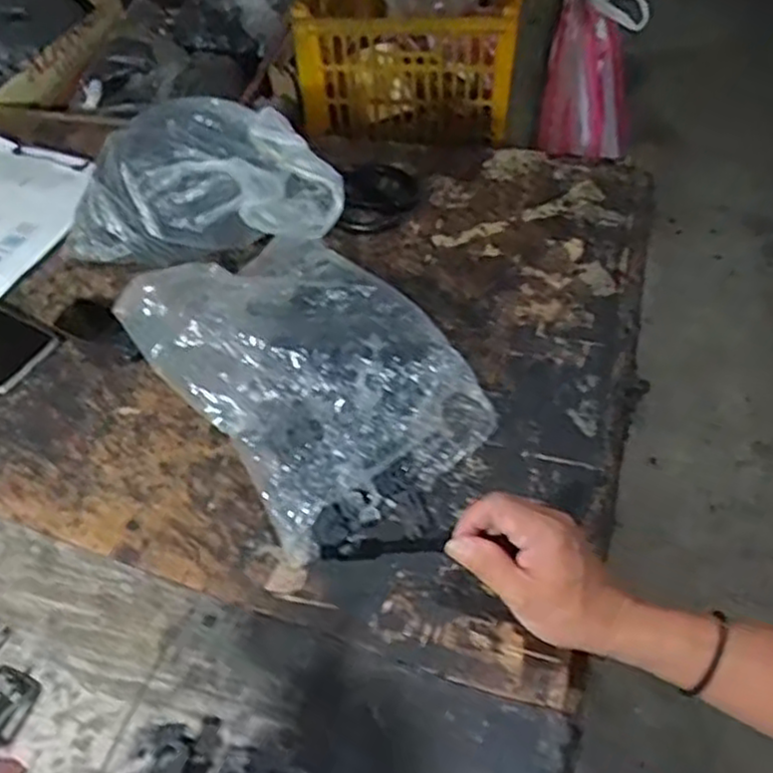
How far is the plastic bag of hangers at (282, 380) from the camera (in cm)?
64.6
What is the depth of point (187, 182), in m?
0.659
